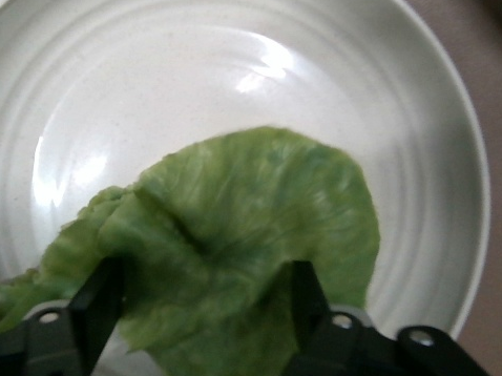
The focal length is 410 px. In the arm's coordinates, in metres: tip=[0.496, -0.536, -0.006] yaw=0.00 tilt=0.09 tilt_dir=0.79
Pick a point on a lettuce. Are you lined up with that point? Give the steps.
Lettuce: pixel (229, 235)
Going straight down, the gripper lands at: (206, 289)
Error right in the picture ~ 0.009 m
Error up in the picture ~ 0.028 m
Picture right, in the arm's axes = (cos(yaw), sin(yaw)) = (cos(0.00), sin(0.00)) = (1.000, 0.000)
Picture up, in the arm's axes = (-sin(yaw), cos(yaw)) = (0.000, 1.000)
Move = error right * picture right + error up * picture up = 0.009 * (1.000, 0.000) + 0.028 * (0.000, 1.000) = (0.009, 0.028) m
Target = tip + move = (0.496, -0.536) + (0.009, 0.028) = (0.505, -0.508) m
Distance to move = sqrt(0.009**2 + 0.028**2) = 0.029 m
Lined up (within 0.02 m)? 0.029 >= 0.02, so no
